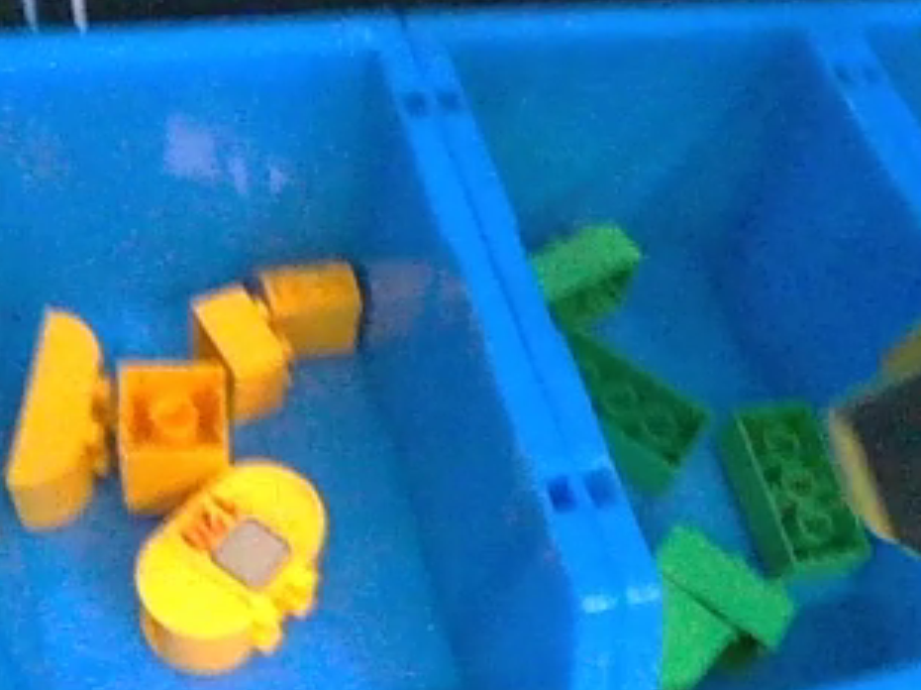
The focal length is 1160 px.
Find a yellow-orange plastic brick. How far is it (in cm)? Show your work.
Pixel: (185, 426)
Edge pixels: (117, 438), (230, 433)
Size in pixels = √((230 − 117)² + (438 − 433)²) = 113 px
True size ≈ 3.5 cm
Depth = focal length × true size / size in pixels = 1160 × 3.5 / 113 = 35.9 cm
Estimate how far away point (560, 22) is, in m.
0.374
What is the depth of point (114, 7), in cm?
46.4
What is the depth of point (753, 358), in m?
0.462
